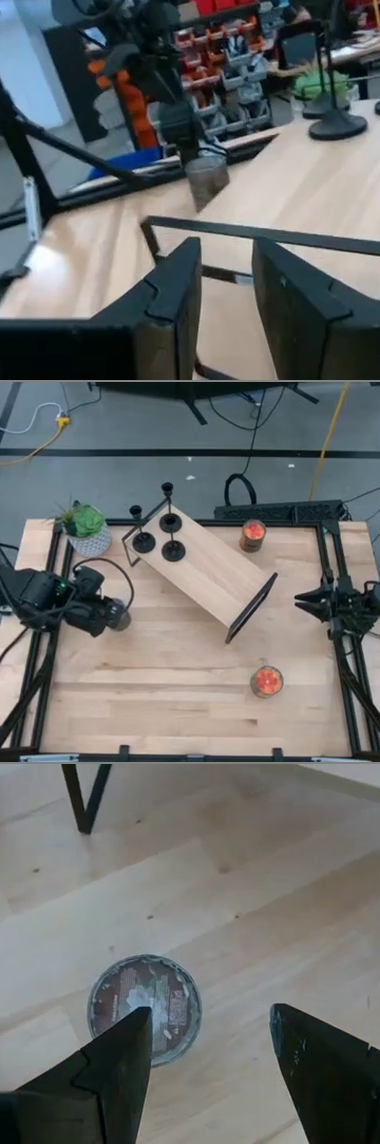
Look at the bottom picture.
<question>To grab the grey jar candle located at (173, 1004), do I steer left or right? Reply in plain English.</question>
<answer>Hmm, left.</answer>
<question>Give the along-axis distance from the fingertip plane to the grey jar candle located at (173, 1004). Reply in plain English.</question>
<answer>11 cm in the pointing direction.</answer>
